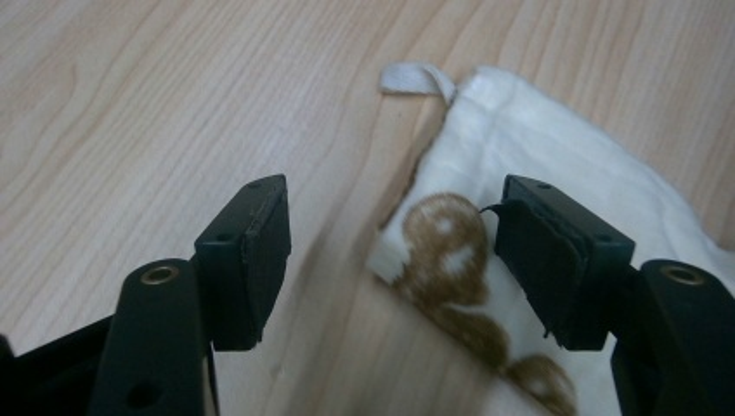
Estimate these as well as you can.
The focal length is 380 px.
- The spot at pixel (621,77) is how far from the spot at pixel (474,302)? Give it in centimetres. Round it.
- roughly 10 cm
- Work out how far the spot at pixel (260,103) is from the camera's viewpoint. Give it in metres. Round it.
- roughly 0.13 m
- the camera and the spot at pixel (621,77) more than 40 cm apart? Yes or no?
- no
